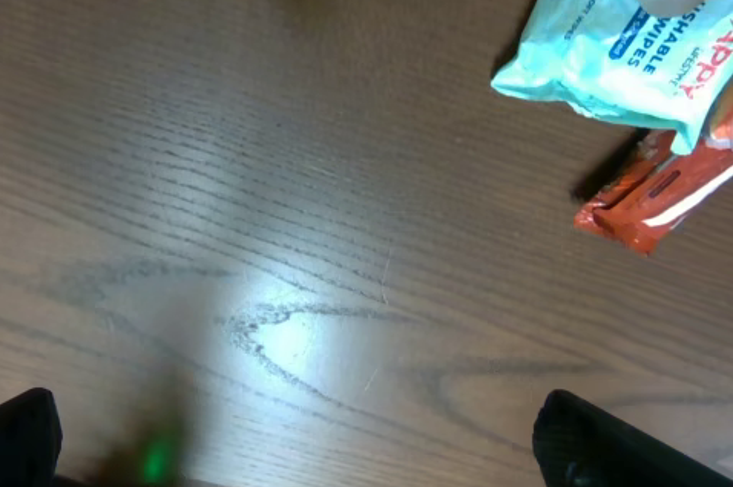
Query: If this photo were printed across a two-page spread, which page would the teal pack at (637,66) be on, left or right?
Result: Right
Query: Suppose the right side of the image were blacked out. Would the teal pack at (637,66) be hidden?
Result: Yes
